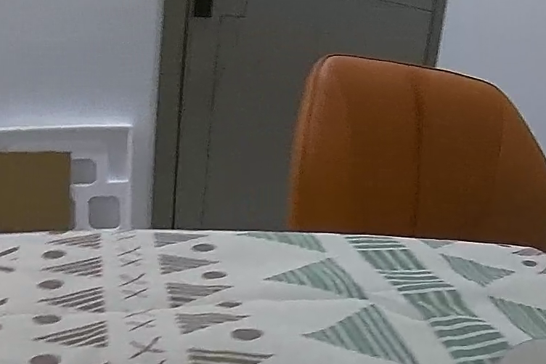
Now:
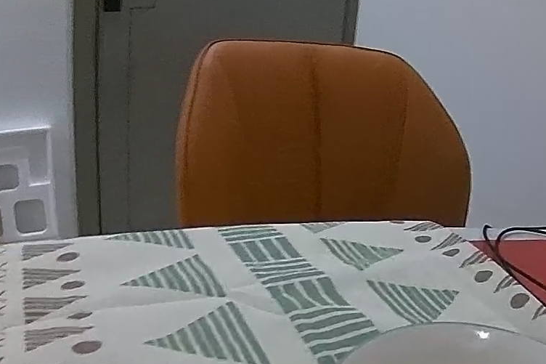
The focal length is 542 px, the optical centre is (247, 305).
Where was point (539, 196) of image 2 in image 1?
out of view
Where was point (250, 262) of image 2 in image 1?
[382, 270]
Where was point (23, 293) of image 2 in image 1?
[164, 278]
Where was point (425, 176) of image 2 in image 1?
[515, 205]
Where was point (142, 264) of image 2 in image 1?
[281, 262]
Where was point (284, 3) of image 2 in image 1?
[370, 24]
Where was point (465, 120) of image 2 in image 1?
[544, 154]
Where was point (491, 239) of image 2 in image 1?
out of view
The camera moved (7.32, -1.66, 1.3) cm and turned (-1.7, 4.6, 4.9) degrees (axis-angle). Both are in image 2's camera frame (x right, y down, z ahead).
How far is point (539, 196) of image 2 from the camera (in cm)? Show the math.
Same point in image 1: out of view, so can't triangulate
Estimated depth ≈ 100.6 cm
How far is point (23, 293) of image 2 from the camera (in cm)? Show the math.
Same point in image 1: (164, 278)
Lens distortion: too large to triangulate
Estimated depth ≈ 39.0 cm
